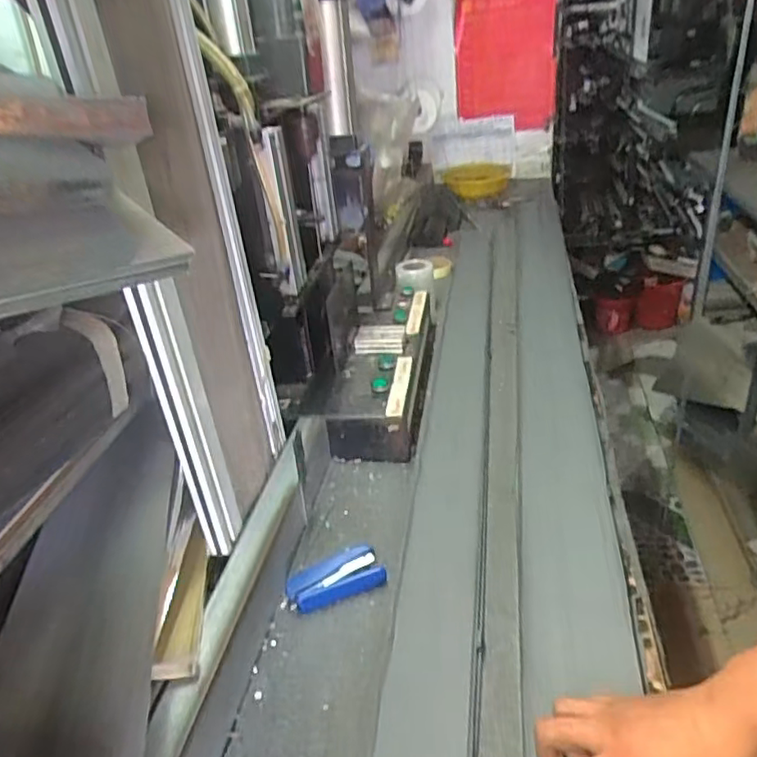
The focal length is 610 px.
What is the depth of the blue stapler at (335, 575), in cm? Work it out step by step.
Edges: (287, 602), (384, 566)
True size ≈ 11.8 cm
Size in pixels = sqrt((384 - 287)^2 + (602 - 566)^2) = 103 px
Depth = focal length * true size / size in pixels = 610 * 11.8 / 103 = 69.9 cm
